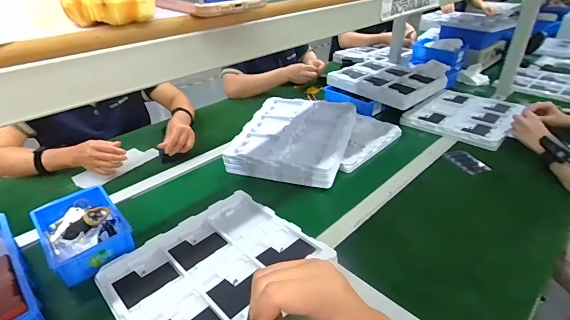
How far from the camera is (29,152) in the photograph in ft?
2.86

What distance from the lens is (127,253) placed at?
0.60 meters

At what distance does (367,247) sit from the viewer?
603 millimetres

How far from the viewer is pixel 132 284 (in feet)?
1.78

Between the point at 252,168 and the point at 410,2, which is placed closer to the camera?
the point at 410,2

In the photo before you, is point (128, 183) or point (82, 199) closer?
point (82, 199)

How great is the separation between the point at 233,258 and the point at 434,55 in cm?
122.3

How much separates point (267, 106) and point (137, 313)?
2.288 ft

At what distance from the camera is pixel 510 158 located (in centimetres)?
82.1

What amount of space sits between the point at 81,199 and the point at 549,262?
942 millimetres

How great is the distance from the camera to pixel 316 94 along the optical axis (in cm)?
126.3

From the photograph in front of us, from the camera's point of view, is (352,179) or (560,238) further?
(352,179)

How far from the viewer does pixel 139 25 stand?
0.28 metres

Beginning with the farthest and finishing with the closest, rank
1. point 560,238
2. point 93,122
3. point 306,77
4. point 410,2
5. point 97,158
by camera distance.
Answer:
point 306,77
point 93,122
point 97,158
point 560,238
point 410,2

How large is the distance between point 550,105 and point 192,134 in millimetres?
971

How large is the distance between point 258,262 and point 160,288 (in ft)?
0.54

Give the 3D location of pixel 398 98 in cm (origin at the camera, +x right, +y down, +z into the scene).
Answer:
(35.0, -18.9, 100.8)

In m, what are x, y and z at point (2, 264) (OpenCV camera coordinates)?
(-0.459, 0.171, 0.532)

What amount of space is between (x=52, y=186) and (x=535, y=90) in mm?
1603

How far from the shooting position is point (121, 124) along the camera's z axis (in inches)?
44.13

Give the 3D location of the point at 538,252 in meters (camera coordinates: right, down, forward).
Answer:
(0.479, 0.174, 0.618)

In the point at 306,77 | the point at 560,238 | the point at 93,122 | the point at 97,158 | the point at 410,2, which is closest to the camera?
the point at 410,2

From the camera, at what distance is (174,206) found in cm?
116.2
